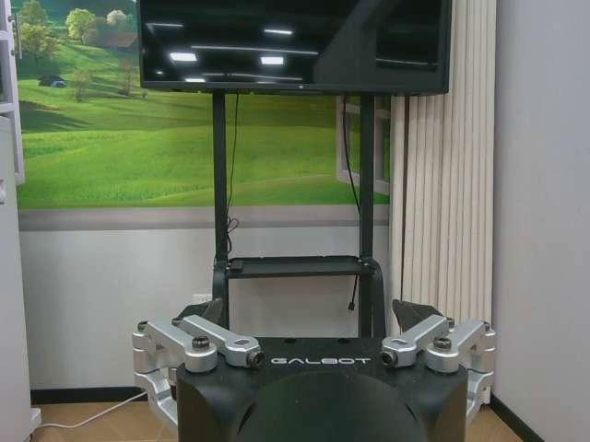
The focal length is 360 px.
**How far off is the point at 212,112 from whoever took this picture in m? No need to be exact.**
1.3 m

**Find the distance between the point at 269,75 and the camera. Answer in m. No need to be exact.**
1.1 m

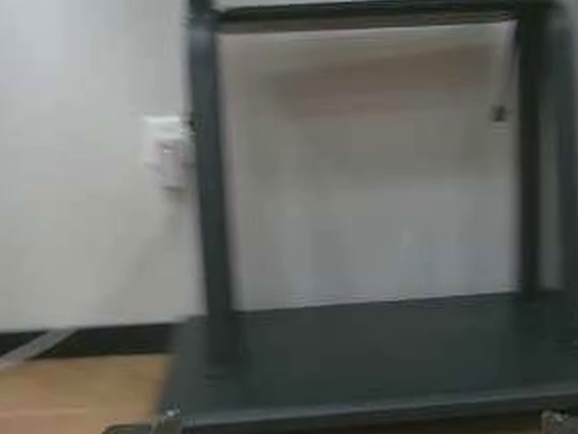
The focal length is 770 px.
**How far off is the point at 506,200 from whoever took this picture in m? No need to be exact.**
1.4 m

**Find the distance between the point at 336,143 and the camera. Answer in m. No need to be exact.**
1.4 m

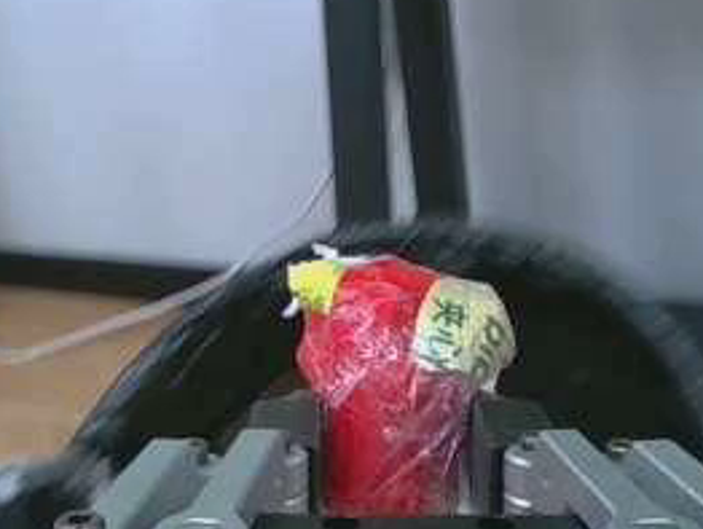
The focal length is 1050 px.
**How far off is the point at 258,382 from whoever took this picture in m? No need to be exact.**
0.4 m

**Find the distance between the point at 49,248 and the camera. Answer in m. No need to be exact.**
1.3 m

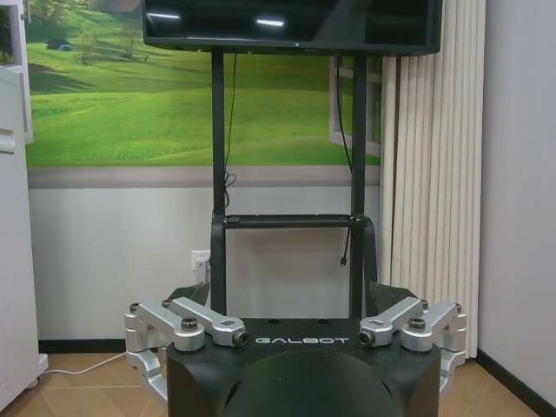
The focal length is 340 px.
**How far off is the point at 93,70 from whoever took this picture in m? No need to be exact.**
1.3 m

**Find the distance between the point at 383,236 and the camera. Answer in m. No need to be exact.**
1.3 m

